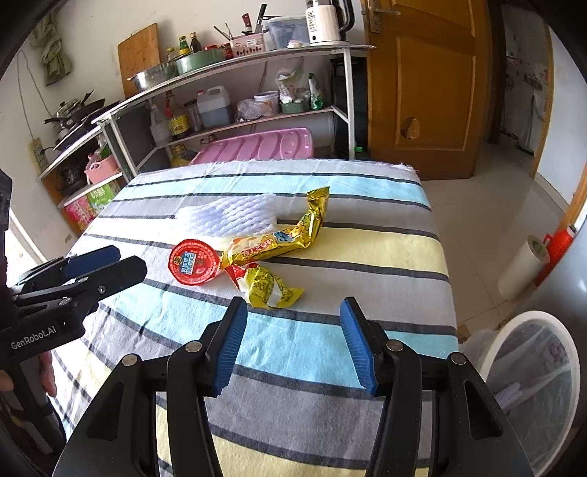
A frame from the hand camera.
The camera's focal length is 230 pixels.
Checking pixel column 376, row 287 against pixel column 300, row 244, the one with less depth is pixel column 376, row 287.
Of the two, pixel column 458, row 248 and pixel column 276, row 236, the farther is pixel column 458, row 248.
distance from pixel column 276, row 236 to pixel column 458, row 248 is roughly 925 millimetres
